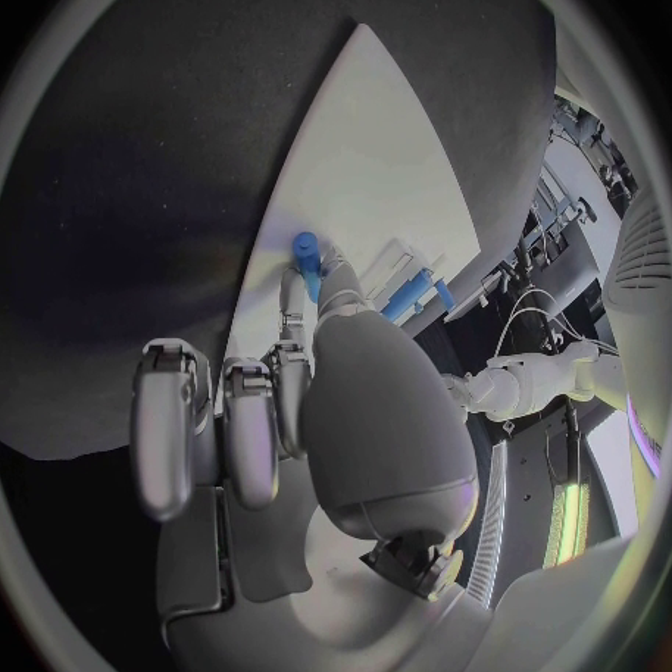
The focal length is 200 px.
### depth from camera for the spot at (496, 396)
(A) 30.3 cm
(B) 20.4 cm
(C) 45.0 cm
A

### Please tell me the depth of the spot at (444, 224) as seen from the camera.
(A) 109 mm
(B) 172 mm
B

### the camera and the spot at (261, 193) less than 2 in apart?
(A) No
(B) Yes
A

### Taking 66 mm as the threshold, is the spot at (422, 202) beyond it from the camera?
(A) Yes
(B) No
A

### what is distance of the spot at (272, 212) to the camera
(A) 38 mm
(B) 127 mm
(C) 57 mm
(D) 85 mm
D

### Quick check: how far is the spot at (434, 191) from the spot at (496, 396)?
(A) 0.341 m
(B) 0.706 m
A

